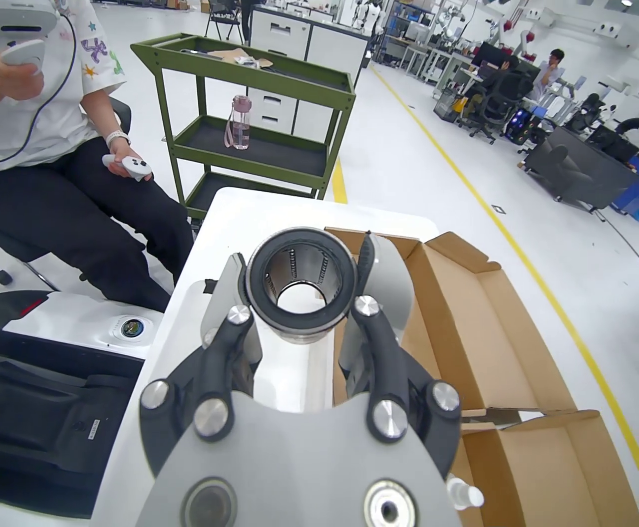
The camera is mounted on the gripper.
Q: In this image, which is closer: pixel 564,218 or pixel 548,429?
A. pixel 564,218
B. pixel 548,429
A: B
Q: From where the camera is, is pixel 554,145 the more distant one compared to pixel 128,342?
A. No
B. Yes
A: B
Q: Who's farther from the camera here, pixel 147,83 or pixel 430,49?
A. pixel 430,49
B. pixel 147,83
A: A
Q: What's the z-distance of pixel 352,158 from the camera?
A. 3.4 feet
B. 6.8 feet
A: B
